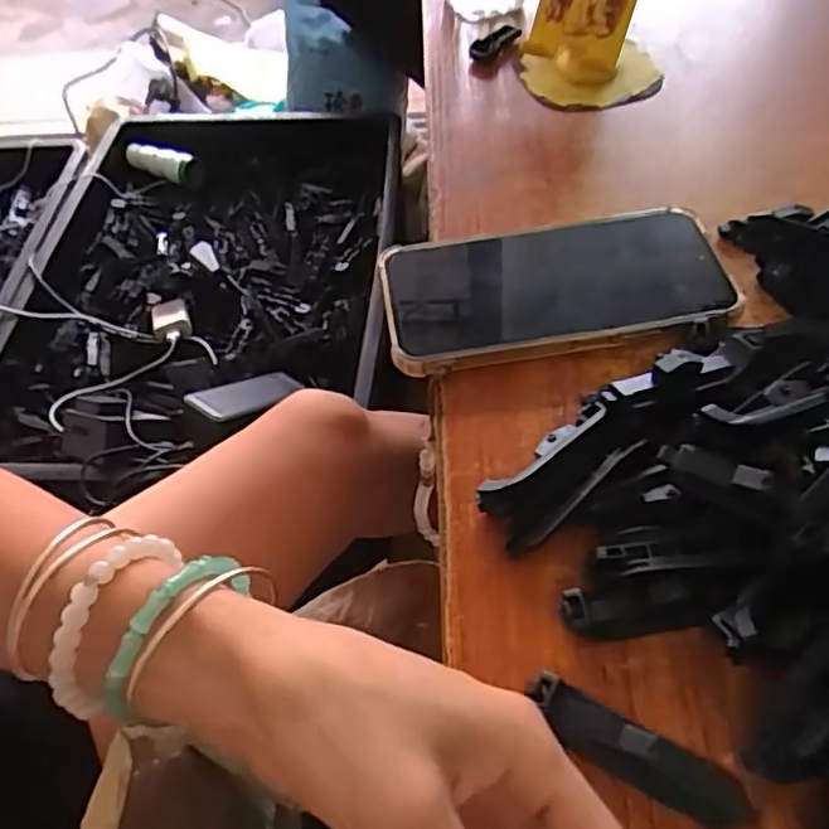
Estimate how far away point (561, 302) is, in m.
0.355
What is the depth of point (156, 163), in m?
0.978
